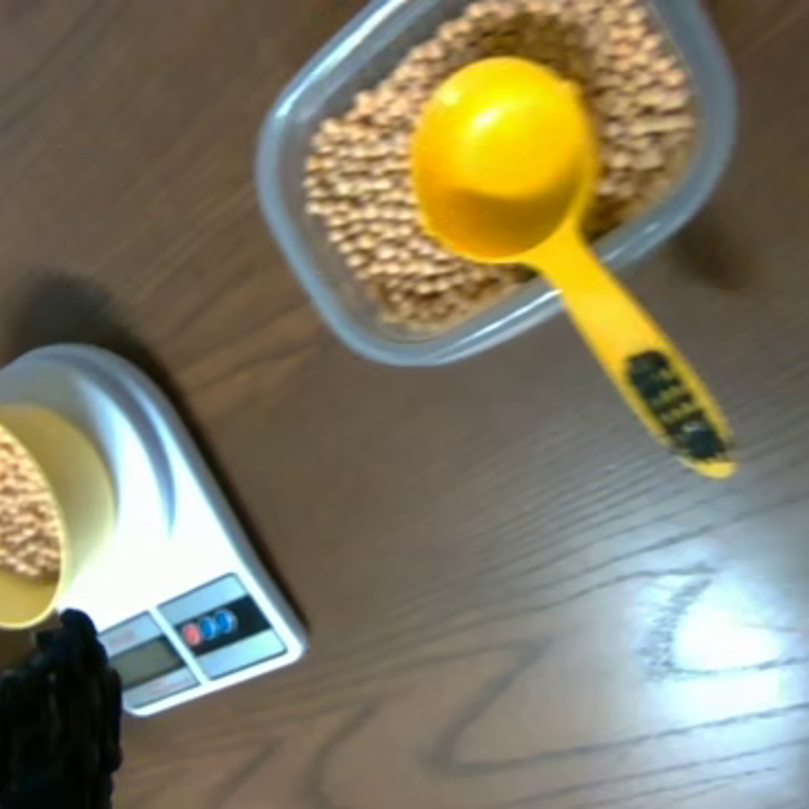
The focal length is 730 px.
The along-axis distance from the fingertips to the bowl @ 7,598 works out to 23.4 cm.
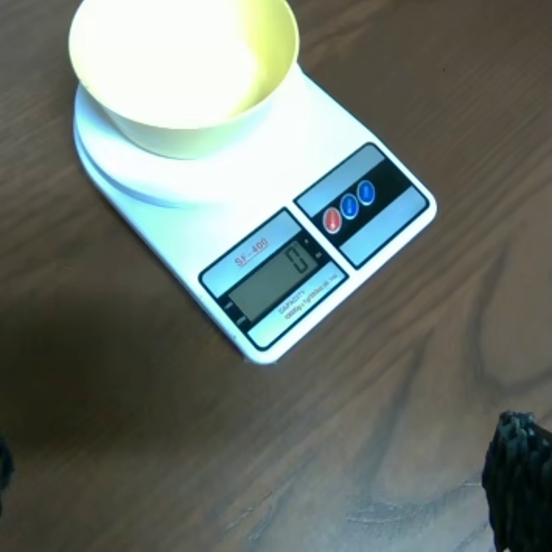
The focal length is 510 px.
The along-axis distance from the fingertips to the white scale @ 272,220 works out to 20.4 cm.
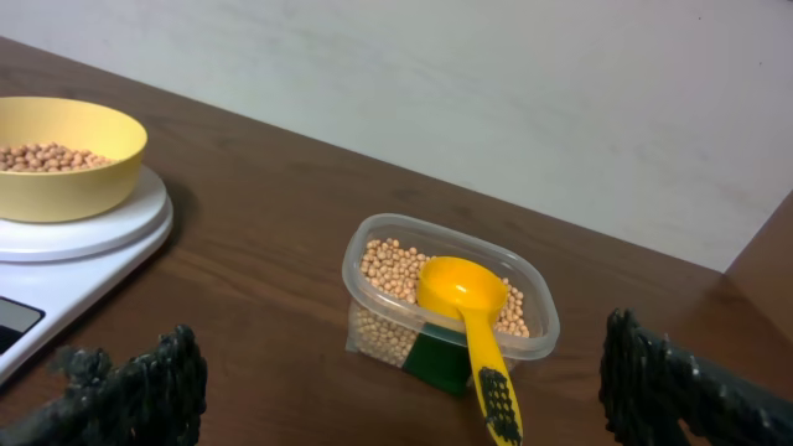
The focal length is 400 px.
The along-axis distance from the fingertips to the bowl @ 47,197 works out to 15.5 cm.
